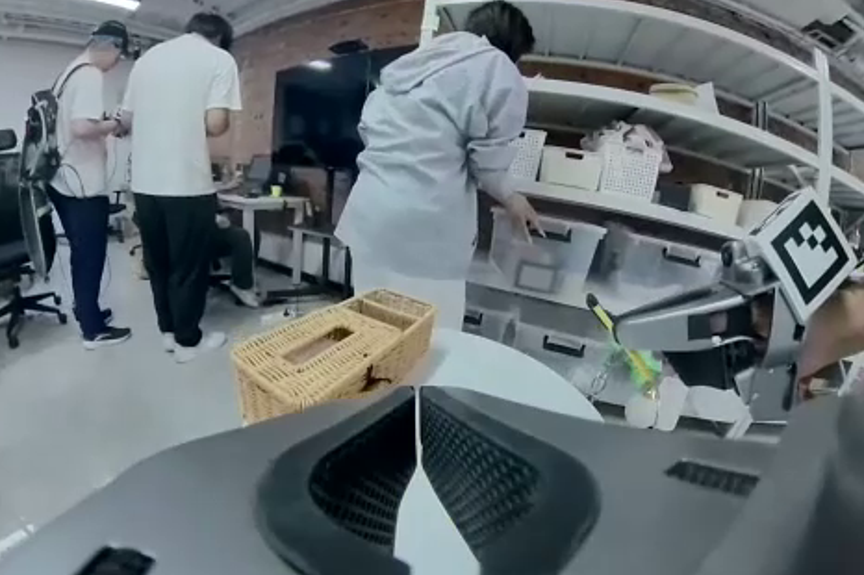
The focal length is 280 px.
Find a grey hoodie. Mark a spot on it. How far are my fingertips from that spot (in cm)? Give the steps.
Where the fingertips would meet: pixel (439, 382), depth ≈ 11.0 cm
Grey hoodie: pixel (445, 114), depth ≈ 61.9 cm
Ahead = object depth - fingertip depth = 61.9 - 11.0 = 50.9 cm
Right of the fingertips ≈ 5.3 cm
Down from the fingertips ≈ -38.6 cm
Total distance = sqrt(ahead^2 + right^2 + down^2) = sqrt(50.9^2 + 5.3^2 + (-38.6)^2) = 64.1 cm
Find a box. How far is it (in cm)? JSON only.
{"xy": [564, 166], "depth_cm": 102.6}
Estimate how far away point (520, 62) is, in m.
1.53
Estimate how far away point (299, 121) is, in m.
1.72
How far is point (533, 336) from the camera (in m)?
1.09
